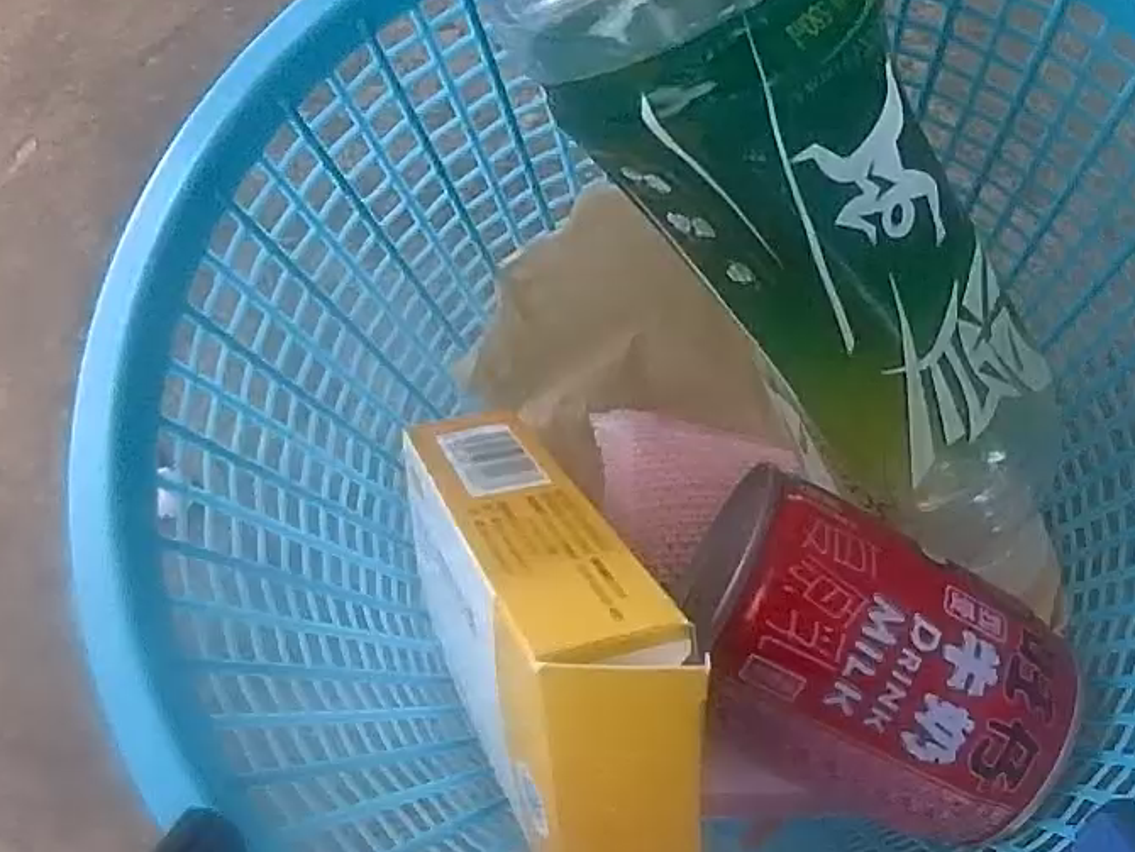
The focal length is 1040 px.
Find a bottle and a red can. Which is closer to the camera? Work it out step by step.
Bottle: pixel (700, 17), depth ~ 15.6 cm
Red can: pixel (907, 690), depth ~ 21.7 cm
Depths: 15.6 < 21.7
Answer: bottle
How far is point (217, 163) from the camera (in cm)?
18.0
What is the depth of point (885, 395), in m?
0.23
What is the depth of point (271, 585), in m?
0.21
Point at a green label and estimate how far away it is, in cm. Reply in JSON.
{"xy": [775, 148], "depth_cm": 17.5}
